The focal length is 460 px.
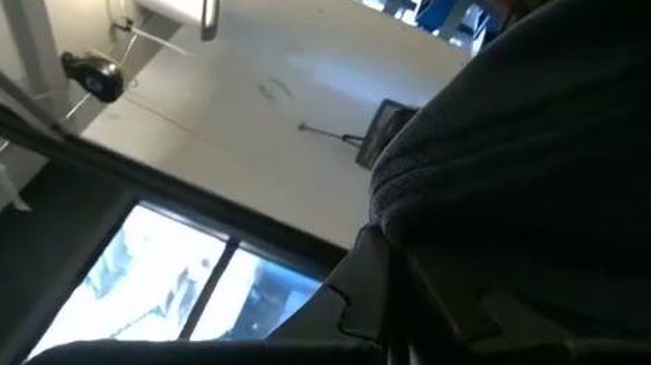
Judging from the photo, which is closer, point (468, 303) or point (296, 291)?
point (468, 303)

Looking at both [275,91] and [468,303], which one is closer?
[468,303]

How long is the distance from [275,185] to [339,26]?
1.405 meters

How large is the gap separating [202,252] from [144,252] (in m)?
0.441

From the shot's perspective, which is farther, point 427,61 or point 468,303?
point 427,61

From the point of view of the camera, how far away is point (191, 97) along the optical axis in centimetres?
391.6

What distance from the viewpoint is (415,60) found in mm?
3659

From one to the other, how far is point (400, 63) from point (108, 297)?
2.879m

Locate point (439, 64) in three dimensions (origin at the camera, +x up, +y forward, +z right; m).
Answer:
(0.954, 3.636, 0.927)

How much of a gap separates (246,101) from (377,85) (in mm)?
1089

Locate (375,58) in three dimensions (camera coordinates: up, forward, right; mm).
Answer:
(1008, 3697, 414)

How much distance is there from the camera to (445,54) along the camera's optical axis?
143.11 inches

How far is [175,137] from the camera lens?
3857 mm

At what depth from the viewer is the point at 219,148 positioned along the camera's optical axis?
383.0cm

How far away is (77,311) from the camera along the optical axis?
350.2 centimetres

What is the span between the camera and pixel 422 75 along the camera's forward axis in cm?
364.6

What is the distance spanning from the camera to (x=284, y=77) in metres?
3.801

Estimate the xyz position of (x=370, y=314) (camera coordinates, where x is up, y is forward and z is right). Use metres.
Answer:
(-0.018, 0.064, 0.006)

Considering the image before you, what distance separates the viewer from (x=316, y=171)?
371.0cm

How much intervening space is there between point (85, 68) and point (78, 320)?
1963 mm

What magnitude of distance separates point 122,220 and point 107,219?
0.397 feet
